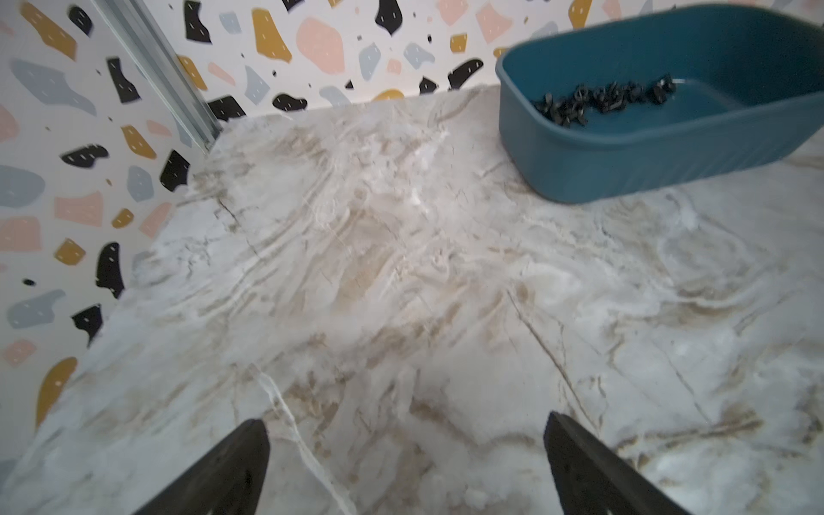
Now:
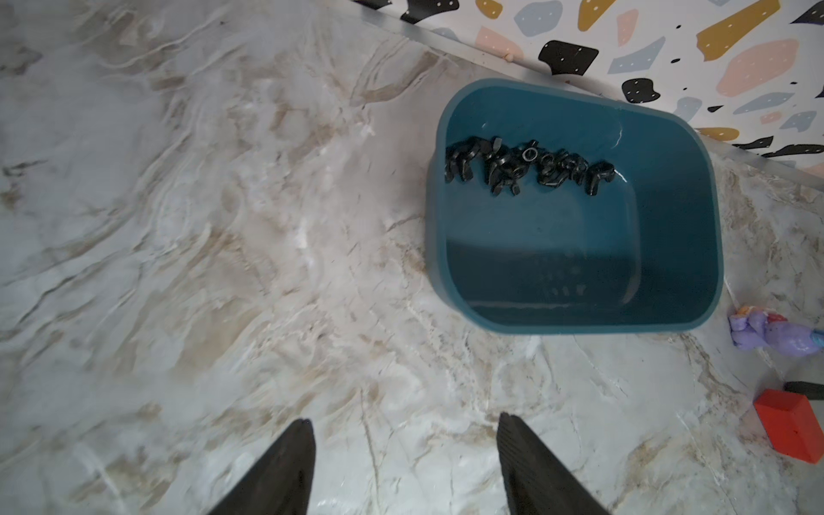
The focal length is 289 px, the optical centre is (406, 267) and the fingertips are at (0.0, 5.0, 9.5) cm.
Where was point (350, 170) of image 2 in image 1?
[439, 155]
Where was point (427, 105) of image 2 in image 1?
[482, 110]
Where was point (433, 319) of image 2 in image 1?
[556, 222]
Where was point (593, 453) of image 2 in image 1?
out of view
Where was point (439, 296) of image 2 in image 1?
[554, 202]
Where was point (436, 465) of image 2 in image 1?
[642, 356]
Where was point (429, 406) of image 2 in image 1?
[594, 294]
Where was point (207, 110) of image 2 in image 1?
[340, 157]
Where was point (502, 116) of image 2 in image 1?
[540, 76]
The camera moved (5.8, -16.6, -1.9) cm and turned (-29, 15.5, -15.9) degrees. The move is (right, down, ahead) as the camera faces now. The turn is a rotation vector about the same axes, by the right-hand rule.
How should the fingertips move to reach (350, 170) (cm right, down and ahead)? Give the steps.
In image 1: (439, 155)
Lens distortion: small
With the camera's turn undone = (439, 155) rotated by (29, -15.5, 15.9) degrees = (425, -64)
Shift in y = -64 - 170 = -234 px
Pixels from centre = -64 - 267 = -331 px
Depth = (focal length · move down - pixels from centre · move ahead) / shift = (289 · (-16.6) - (-331) · (-1.9)) / (-234) = (-4797.4 - 628.9) / (-234) = -5426.3 / (-234) = 23.2 cm
Right of the camera ≈ -4.5 cm
Down from the camera ≈ -7.3 cm
Offset = (right, down, depth) - fingertips = (-4.5, -7.3, 23.2) - (0.0, 5.0, 9.5) = (-4.5, -12.3, 13.7) cm
If I closed now, would that point be between the fingertips? no
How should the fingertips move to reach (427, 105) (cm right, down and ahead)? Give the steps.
In image 1: (482, 110)
Lens distortion: small
With the camera's turn undone = (482, 110) rotated by (29, -15.5, 15.9) degrees = (505, -117)
Shift in y = -117 - 105 = -222 px
Pixels from centre = -117 - 267 = -384 px
Depth = (focal length · move down - pixels from centre · move ahead) / shift = (289 · (-16.6) - (-384) · (-1.9)) / (-222) = (-4797.4 - 729.6) / (-222) = -5527 / (-222) = 24.9 cm
Right of the camera ≈ 1.7 cm
Down from the camera ≈ -13.1 cm
Offset = (right, down, depth) - fingertips = (1.7, -13.1, 24.9) - (0.0, 5.0, 9.5) = (1.7, -18.1, 15.4) cm
If I closed now, would that point be between the fingertips? no
